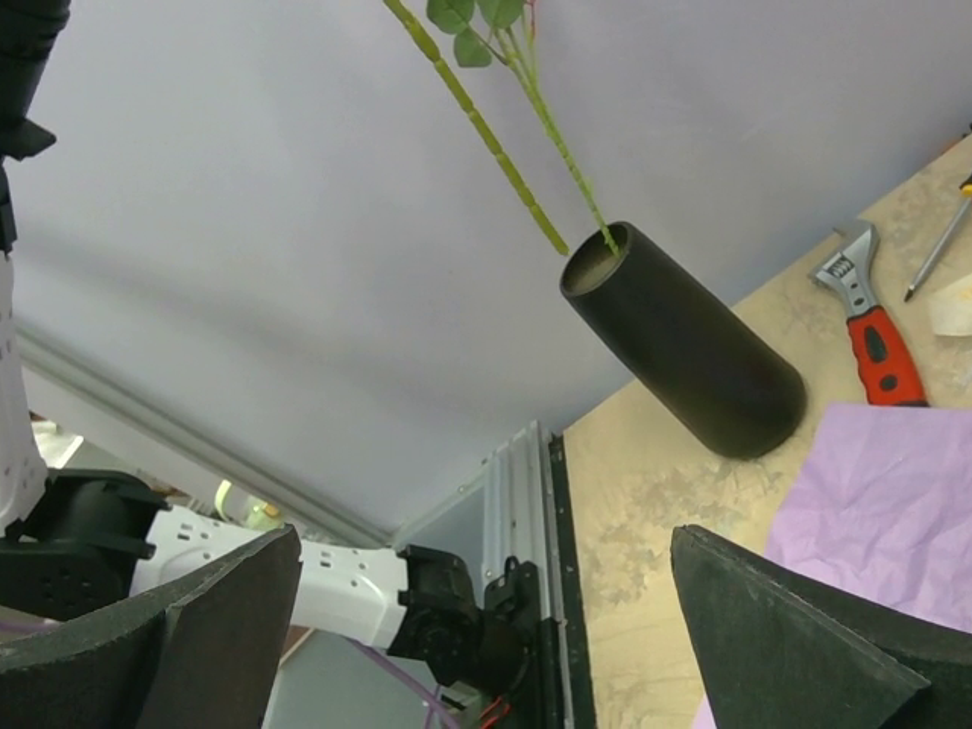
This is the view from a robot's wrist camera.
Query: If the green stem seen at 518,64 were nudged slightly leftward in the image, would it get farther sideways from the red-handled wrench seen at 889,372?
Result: yes
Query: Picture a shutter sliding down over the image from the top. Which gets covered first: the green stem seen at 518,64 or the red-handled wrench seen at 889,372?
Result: the green stem
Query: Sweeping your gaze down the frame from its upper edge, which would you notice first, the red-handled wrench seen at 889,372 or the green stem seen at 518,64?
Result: the green stem
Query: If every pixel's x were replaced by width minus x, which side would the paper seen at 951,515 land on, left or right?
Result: left
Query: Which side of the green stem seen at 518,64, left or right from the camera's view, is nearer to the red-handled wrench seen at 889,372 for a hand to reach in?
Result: right
